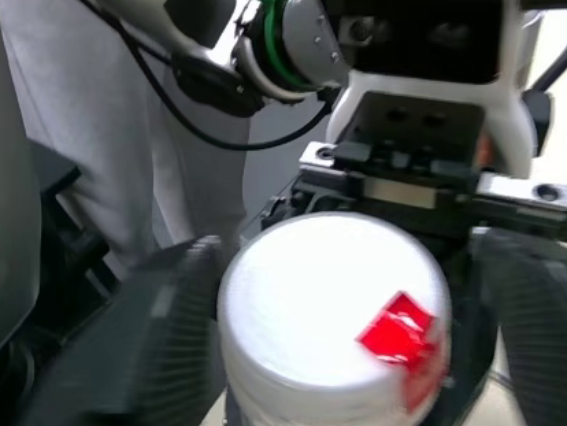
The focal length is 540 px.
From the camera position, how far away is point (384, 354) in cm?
7.8

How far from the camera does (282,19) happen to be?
0.946 feet

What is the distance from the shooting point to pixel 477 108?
14.4cm

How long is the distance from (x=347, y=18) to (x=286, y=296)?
71mm

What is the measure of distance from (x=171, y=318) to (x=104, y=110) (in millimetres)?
693

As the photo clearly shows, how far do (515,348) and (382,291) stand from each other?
2.1 centimetres

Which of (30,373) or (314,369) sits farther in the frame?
(30,373)

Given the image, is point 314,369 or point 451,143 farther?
point 451,143

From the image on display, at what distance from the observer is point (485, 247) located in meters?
0.080

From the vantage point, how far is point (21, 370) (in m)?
0.443

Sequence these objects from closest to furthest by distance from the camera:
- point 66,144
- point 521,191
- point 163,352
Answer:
1. point 163,352
2. point 521,191
3. point 66,144

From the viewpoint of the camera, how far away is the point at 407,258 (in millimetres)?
91

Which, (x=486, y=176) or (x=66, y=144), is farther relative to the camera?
(x=66, y=144)

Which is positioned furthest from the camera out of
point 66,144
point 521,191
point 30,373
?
point 66,144

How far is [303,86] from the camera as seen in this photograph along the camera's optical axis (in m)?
0.317

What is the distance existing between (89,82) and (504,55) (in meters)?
0.645

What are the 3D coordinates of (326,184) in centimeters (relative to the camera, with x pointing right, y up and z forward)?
(1.2, 0.8, 14.9)

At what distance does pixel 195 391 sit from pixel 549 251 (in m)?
0.056

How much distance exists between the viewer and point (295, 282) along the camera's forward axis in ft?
0.290

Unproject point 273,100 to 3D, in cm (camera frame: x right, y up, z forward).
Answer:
(-0.6, 7.1, 34.2)

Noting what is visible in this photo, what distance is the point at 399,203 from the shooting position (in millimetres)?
140

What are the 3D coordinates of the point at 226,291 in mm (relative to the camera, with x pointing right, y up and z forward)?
(-9, -13, 89)
